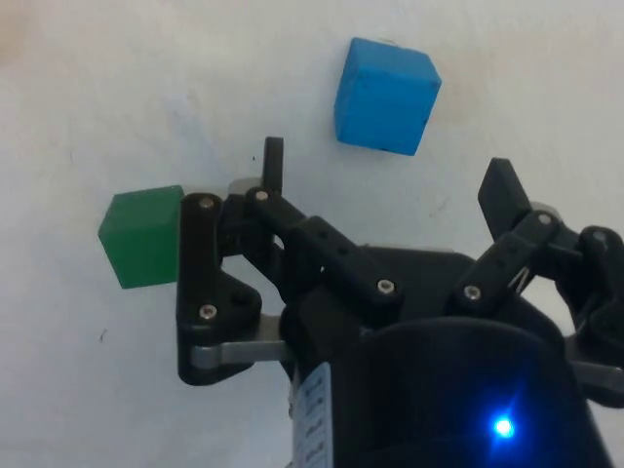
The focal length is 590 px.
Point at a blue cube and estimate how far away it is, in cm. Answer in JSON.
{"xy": [391, 83], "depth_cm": 33.5}
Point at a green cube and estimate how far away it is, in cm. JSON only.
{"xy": [137, 233], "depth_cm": 38.9}
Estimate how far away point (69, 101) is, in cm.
38.8
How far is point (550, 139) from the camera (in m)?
0.416
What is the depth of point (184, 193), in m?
0.430
